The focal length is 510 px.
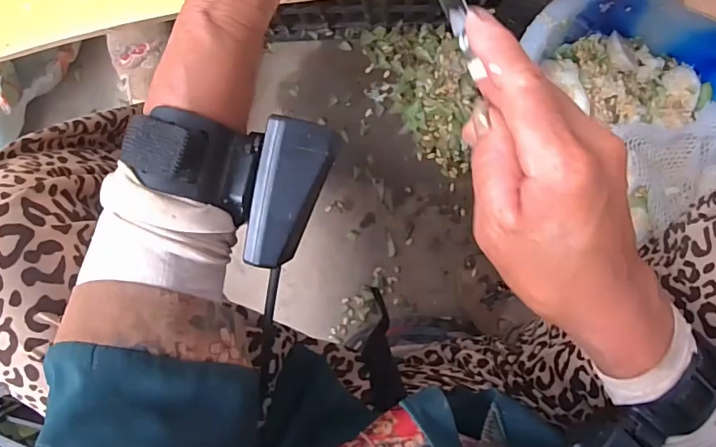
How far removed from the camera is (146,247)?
199 millimetres

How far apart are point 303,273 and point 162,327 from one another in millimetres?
428

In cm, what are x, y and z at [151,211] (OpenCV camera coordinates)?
(-8.6, -0.5, 19.8)

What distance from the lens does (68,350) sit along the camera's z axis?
182 mm

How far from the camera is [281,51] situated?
0.61m

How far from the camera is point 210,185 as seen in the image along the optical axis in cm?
21.6

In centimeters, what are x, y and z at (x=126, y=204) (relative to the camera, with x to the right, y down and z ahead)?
(-9.8, -0.8, 20.0)

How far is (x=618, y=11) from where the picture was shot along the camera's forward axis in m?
0.49

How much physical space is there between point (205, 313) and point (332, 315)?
1.403 feet

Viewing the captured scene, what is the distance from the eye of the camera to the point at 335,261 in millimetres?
630

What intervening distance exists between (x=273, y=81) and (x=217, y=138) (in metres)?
0.42

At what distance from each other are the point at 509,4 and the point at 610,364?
39.2 cm

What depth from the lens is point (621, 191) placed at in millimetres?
186

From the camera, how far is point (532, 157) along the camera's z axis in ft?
0.59

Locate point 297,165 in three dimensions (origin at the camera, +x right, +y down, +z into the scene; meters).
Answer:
(-0.027, -0.026, 0.223)

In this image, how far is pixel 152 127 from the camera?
198 mm
